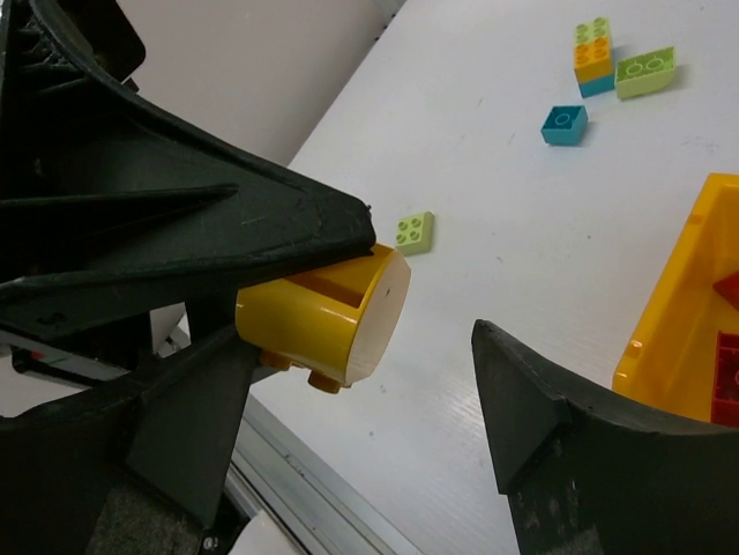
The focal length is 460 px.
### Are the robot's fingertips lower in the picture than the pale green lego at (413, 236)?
Yes.

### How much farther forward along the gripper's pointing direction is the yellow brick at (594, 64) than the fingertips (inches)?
The yellow brick at (594, 64): 13.6 inches.

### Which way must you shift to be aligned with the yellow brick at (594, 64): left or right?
Confirmed: right.

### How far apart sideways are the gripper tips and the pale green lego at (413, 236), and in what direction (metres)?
Best guess: 0.039 metres right.

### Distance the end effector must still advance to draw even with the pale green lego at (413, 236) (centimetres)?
Close to 24.8 centimetres.

